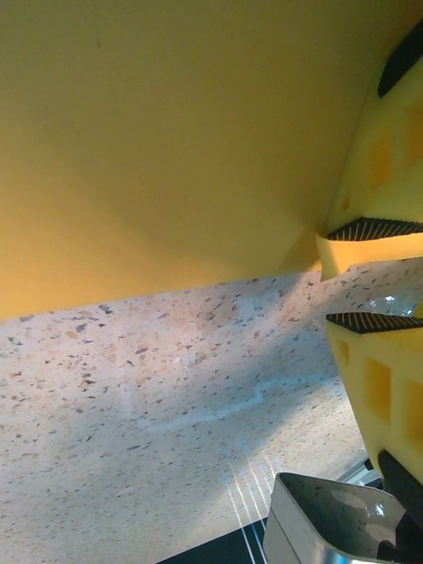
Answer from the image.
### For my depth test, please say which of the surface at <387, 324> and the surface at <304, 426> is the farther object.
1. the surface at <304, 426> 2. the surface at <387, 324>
1. the surface at <304, 426>

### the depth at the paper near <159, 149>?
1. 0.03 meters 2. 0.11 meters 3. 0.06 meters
3. 0.06 meters

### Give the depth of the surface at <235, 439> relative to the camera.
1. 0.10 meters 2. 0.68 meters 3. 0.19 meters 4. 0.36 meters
3. 0.19 meters

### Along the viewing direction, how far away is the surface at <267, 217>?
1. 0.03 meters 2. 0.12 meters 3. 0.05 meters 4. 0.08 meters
4. 0.08 meters

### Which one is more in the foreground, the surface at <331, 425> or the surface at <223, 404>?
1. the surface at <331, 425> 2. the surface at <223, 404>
2. the surface at <223, 404>

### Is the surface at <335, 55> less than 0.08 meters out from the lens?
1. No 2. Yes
2. Yes

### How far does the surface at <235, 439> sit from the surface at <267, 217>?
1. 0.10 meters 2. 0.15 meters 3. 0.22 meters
2. 0.15 meters

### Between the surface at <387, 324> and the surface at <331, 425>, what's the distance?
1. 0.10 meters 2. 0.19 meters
2. 0.19 meters

